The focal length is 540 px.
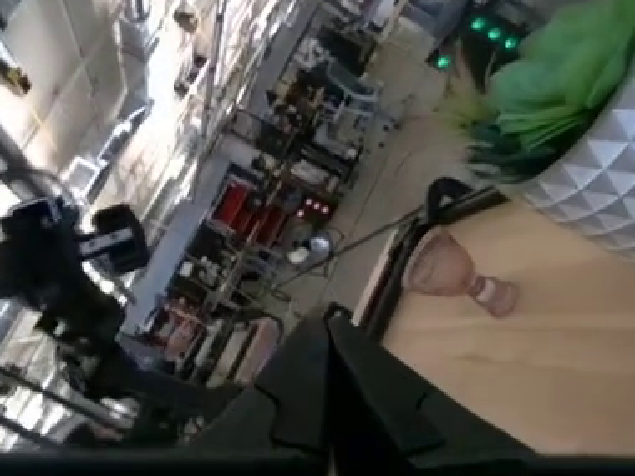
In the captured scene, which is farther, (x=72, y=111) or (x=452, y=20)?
(x=72, y=111)

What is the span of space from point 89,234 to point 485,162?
361 millimetres

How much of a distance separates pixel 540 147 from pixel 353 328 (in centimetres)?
23.9

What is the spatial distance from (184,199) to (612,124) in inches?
170.09

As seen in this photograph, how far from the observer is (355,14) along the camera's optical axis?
461.7cm

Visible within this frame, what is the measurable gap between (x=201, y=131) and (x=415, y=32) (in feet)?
5.953

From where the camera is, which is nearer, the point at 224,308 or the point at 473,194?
the point at 473,194

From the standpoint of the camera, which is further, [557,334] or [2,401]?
[2,401]

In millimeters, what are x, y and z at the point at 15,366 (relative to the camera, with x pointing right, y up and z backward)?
(-1936, -826, -3315)

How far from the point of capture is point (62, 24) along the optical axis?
134.29 inches

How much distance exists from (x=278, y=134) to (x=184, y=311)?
5.433 ft

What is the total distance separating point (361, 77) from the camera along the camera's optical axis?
15.276 ft

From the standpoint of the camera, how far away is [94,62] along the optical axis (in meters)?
3.984

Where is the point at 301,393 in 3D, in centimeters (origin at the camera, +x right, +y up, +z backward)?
(-0.2, -2.1, -7.2)

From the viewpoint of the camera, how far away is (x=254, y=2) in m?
4.461

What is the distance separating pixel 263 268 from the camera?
4.447 meters

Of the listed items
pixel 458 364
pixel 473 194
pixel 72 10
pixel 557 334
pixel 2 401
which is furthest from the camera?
pixel 72 10

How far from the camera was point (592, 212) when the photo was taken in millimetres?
313

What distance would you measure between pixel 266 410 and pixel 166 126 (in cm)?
456.0

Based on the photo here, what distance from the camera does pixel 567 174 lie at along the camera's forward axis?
299 mm

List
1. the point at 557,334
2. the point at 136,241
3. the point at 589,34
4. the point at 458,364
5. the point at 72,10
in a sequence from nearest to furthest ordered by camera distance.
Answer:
1. the point at 589,34
2. the point at 557,334
3. the point at 136,241
4. the point at 458,364
5. the point at 72,10

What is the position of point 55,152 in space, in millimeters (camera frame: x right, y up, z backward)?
(-1958, 637, -3930)

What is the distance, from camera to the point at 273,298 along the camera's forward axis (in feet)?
14.353
